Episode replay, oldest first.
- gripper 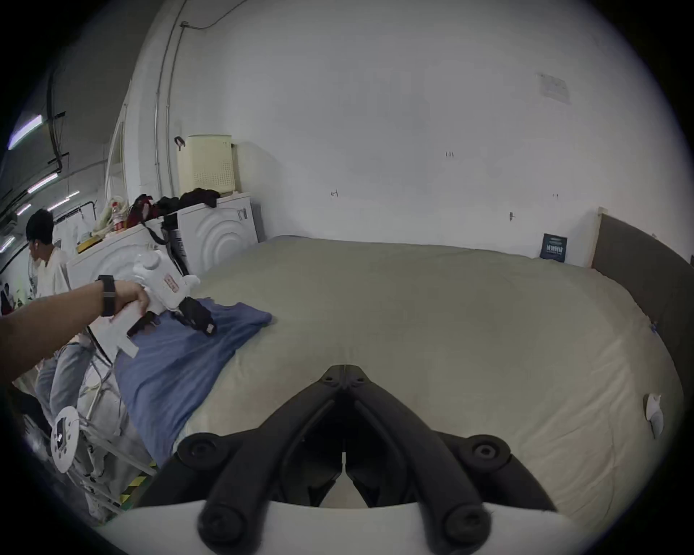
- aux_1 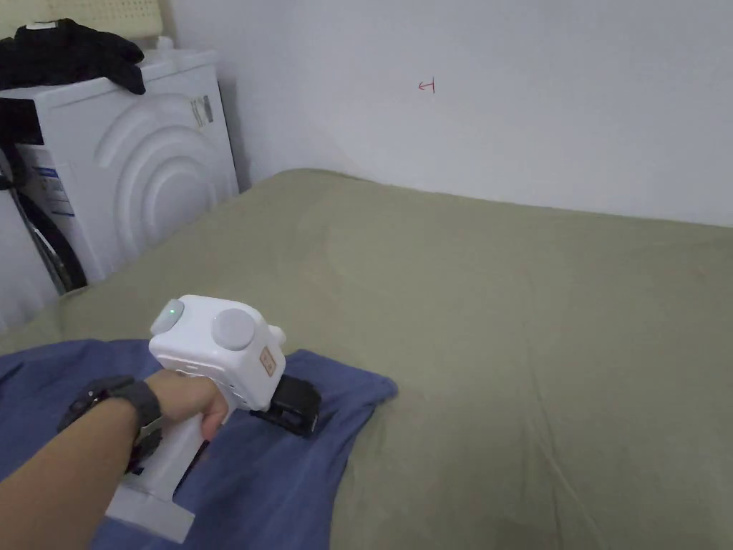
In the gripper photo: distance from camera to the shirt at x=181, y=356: 343 mm
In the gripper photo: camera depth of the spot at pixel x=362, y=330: 434 mm
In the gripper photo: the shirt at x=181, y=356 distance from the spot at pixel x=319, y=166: 1127 mm
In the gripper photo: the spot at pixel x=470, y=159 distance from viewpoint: 757 mm
